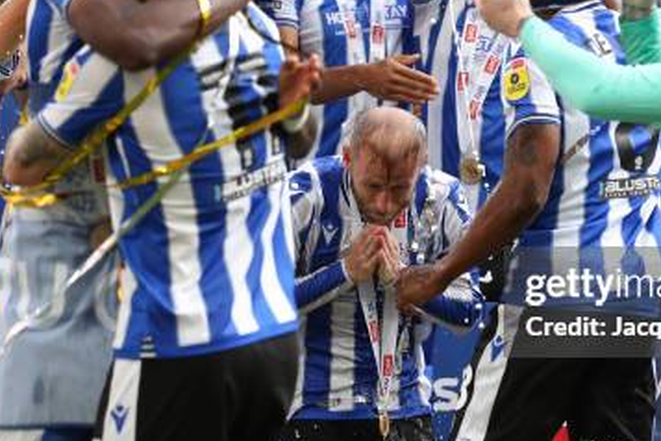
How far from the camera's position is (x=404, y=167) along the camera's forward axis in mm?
12309

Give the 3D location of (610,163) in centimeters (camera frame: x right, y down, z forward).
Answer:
(88, -18, 1218)

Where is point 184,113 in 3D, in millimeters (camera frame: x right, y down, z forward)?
(-336, -245, 8904)

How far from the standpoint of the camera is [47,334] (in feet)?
31.4

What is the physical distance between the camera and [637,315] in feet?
39.8

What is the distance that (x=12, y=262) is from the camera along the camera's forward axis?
985cm

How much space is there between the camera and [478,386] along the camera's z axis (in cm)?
1211

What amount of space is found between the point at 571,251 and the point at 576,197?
0.17 m

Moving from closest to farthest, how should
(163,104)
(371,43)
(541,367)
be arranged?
1. (163,104)
2. (541,367)
3. (371,43)

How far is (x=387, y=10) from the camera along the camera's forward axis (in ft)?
48.6

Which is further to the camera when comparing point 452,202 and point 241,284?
point 452,202

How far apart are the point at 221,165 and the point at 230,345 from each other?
1.38 ft

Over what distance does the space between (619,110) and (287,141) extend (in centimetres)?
115

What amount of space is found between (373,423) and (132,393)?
3791 mm

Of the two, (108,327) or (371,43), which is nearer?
(108,327)

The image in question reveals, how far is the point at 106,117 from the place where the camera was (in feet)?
29.4

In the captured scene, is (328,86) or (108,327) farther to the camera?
(328,86)

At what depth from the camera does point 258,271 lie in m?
9.13

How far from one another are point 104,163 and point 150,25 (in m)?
0.62

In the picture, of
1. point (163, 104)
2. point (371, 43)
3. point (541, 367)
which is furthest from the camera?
point (371, 43)

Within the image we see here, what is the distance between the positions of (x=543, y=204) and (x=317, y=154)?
2496mm

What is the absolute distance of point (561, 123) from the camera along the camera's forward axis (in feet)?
39.3

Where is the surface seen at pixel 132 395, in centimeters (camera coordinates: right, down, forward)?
(-45, 40, 886)
